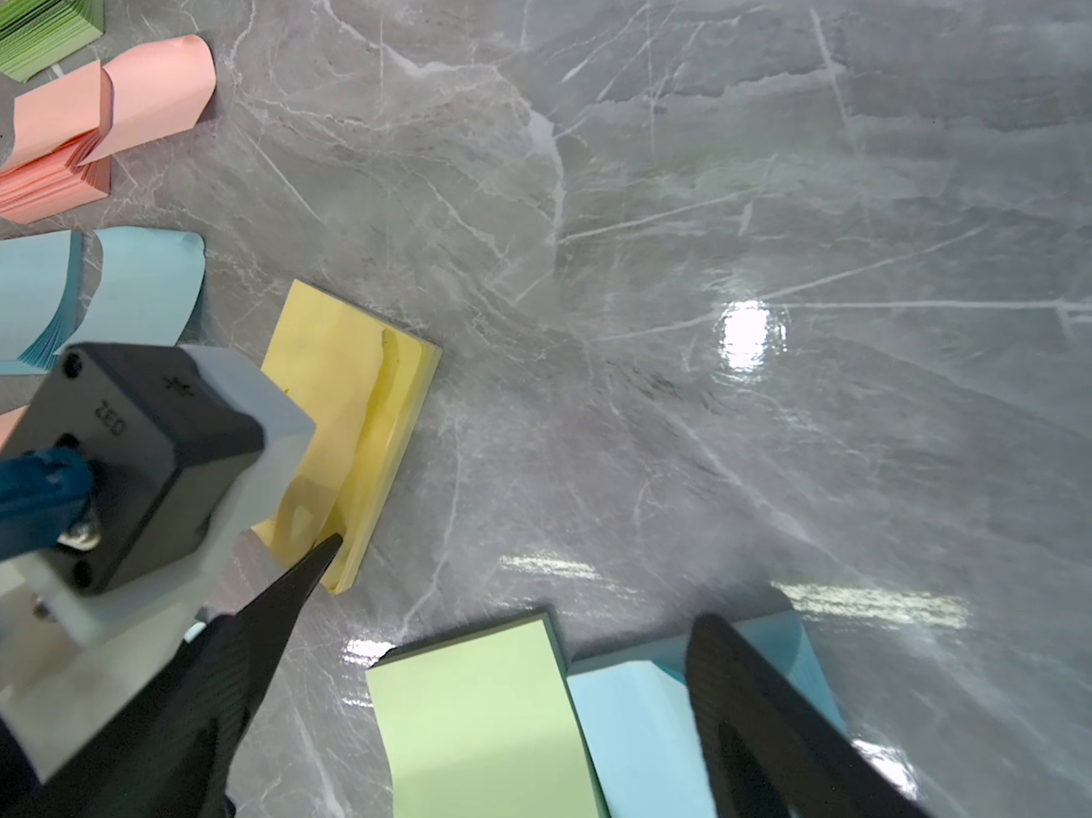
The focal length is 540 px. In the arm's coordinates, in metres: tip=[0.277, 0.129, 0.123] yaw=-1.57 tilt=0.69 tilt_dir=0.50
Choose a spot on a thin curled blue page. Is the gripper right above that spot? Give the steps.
Thin curled blue page: pixel (23, 316)
Going straight down, the gripper lands at: (583, 523)
Gap right in the image ≈ -0.311 m
Gap up in the image ≈ 0.085 m
Image right, in the arm's axes = (cos(yaw), sin(yaw)) = (cos(-1.57), sin(-1.57)) = (0.001, -1.000)
Image up, in the arm's axes = (-sin(yaw), cos(yaw)) = (1.000, 0.001)
Move = gap right * image right + gap up * image up = -0.311 * (0.001, -1.000) + 0.085 * (1.000, 0.001) = (0.085, 0.311) m
New position = tip + move = (0.277, 0.129) + (0.085, 0.311) = (0.362, 0.440) m
Length of the move = sqrt(0.085^2 + 0.311^2) = 0.322 m
Lined up (within 0.02 m)? 0.322 >= 0.02, so no
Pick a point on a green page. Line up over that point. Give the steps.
Green page: pixel (476, 714)
Going straight down, the gripper lands at: (583, 523)
Gap right in the image ≈ -0.039 m
Gap up in the image ≈ -0.065 m
Image right, in the arm's axes = (cos(yaw), sin(yaw)) = (cos(-1.57), sin(-1.57)) = (0.001, -1.000)
Image up, in the arm's axes = (-sin(yaw), cos(yaw)) = (1.000, 0.001)
Move = gap right * image right + gap up * image up = -0.039 * (0.001, -1.000) + (-0.065) * (1.000, 0.001) = (-0.065, 0.039) m
New position = tip + move = (0.277, 0.129) + (-0.065, 0.039) = (0.212, 0.168) m
Length of the move = sqrt((-0.065)^2 + 0.039^2) = 0.076 m
Lined up already (within 0.02 m)? 0.076 >= 0.02, so no
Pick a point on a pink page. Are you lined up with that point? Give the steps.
Pink page: pixel (162, 73)
Going straight down, the gripper lands at: (583, 523)
Gap right in the image ≈ -0.222 m
Gap up in the image ≈ 0.206 m
Image right, in the arm's axes = (cos(yaw), sin(yaw)) = (cos(-1.57), sin(-1.57)) = (0.001, -1.000)
Image up, in the arm's axes = (-sin(yaw), cos(yaw)) = (1.000, 0.001)
Move = gap right * image right + gap up * image up = -0.222 * (0.001, -1.000) + 0.206 * (1.000, 0.001) = (0.206, 0.222) m
New position = tip + move = (0.277, 0.129) + (0.206, 0.222) = (0.483, 0.351) m
Length of the move = sqrt(0.206^2 + 0.222^2) = 0.303 m
Lined up (within 0.02 m)? 0.303 >= 0.02, so no
